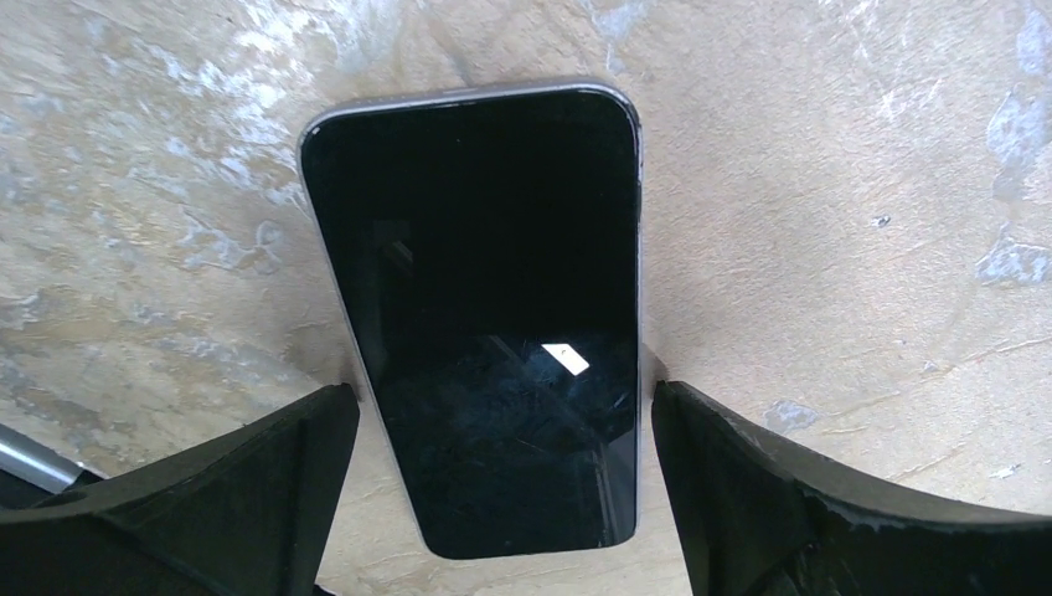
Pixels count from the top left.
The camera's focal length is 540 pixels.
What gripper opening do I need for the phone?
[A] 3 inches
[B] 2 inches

A

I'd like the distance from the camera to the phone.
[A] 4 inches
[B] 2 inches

A

